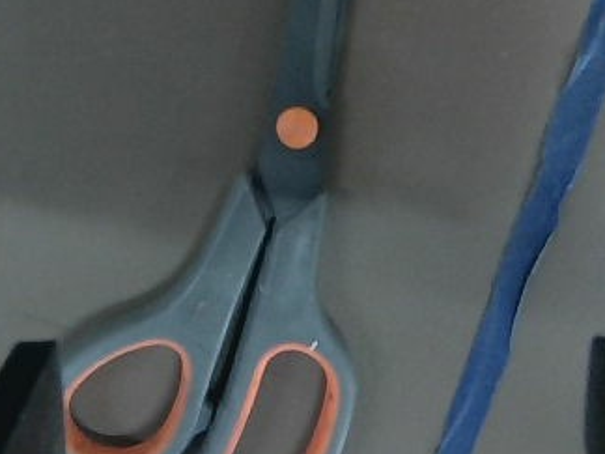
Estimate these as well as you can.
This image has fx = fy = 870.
range to the surface at (335, 258) - 0.22 m
distance camera to the surface at (338, 307) - 0.23 m
direct distance the surface at (301, 219)–the surface at (157, 253) - 0.04 m
closer one (the surface at (256, 6), the surface at (42, 423)) - The surface at (42, 423)
the surface at (254, 383) depth from viewpoint - 0.22 m
